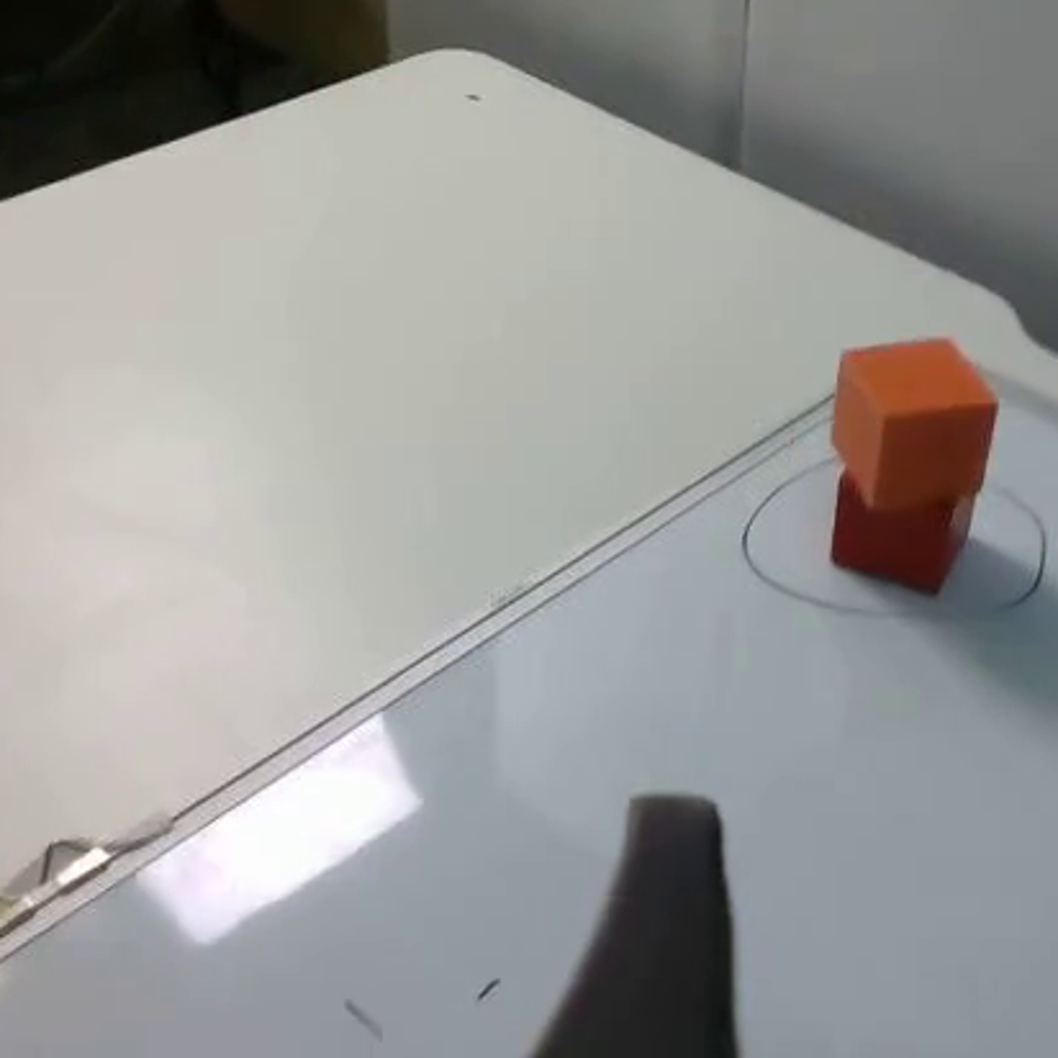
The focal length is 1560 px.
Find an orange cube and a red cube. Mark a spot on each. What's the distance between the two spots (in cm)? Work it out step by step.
Orange cube: at (915, 414), depth ≈ 62.2 cm
Red cube: at (897, 537), depth ≈ 67.4 cm
Offset in the image plane ≈ 5.1 cm
Depth offset = 67.4 − 62.2 = 5.2 cm
Total distance = √(offset in the image plane² + depth offset²) = √(5.1² + 5.2²) = 7.3 cm
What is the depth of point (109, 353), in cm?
83.2
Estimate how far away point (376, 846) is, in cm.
57.7
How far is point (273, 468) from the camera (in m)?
0.758
